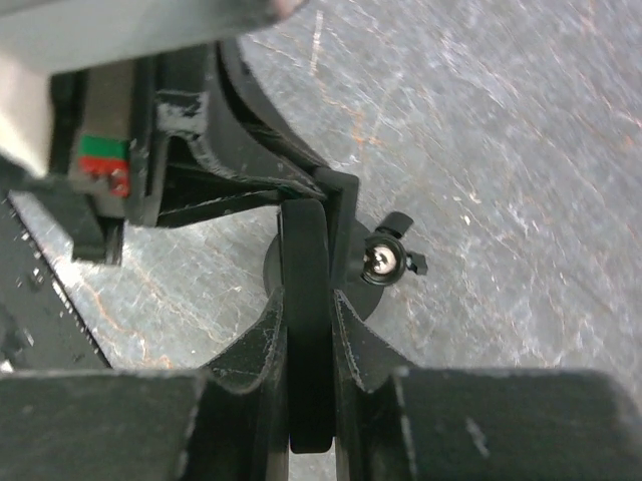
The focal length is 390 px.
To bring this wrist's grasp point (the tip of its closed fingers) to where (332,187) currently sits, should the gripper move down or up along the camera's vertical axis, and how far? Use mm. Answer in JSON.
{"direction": "up", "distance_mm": 45}

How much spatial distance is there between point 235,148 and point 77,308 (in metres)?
0.298

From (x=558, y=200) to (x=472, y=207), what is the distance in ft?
0.322

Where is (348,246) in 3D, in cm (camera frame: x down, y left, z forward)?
(0.2, -1.3, 17.5)

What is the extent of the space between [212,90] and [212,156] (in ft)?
0.053

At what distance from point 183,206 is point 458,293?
306 millimetres

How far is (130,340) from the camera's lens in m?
0.335

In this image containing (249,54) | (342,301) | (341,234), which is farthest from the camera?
(249,54)

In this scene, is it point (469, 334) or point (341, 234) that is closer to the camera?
point (341, 234)

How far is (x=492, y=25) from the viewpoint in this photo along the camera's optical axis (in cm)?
41.6

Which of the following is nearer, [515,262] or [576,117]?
[515,262]

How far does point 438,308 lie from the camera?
378mm

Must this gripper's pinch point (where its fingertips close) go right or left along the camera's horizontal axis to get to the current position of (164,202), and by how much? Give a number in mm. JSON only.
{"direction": "left", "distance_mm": 56}

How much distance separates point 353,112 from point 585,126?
0.258m

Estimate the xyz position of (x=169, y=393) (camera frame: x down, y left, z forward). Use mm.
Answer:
(13, 13, 33)

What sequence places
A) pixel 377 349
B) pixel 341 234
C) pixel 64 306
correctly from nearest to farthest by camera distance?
pixel 377 349, pixel 341 234, pixel 64 306

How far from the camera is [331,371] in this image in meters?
0.104

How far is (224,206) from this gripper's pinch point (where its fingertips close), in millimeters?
57

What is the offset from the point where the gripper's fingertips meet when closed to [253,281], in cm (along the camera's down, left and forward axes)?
(1.5, 5.8, 20.6)

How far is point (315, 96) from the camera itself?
0.380m

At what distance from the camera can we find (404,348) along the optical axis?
0.370 m

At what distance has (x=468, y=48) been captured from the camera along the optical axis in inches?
16.13

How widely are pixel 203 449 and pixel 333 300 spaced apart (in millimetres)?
90

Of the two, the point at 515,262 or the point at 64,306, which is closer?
the point at 64,306

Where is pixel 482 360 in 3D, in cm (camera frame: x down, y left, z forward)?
(11.6, -15.9, 38.0)

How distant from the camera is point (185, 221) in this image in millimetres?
165

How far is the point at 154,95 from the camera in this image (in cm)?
7.4
